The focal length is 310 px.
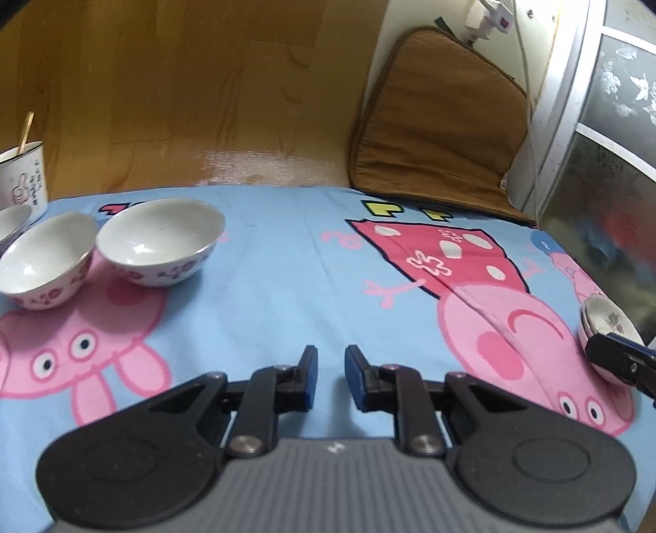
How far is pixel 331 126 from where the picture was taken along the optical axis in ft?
1.335

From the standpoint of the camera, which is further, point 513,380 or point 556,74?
point 556,74

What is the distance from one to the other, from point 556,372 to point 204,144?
470mm

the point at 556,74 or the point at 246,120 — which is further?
the point at 556,74

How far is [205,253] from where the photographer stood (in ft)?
0.558

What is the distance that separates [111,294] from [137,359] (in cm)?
6.2

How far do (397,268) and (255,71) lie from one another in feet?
1.013

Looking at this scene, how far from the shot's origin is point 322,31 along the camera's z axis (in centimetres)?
30.3

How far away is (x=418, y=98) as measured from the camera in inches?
15.48

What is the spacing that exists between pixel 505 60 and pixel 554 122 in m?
0.188

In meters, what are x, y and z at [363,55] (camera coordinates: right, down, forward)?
(0.038, -0.317, 0.344)

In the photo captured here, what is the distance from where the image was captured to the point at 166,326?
6.41 inches

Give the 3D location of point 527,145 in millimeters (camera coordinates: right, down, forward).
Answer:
(426, -300, 532)

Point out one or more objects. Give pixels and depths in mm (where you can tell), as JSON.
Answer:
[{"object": "cartoon cloth", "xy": [267, 295], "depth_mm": 204}, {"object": "white mug", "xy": [21, 181]}]

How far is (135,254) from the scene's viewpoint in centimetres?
18.2

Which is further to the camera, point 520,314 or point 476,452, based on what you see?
point 520,314

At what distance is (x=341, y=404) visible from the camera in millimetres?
150

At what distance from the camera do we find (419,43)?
331 mm
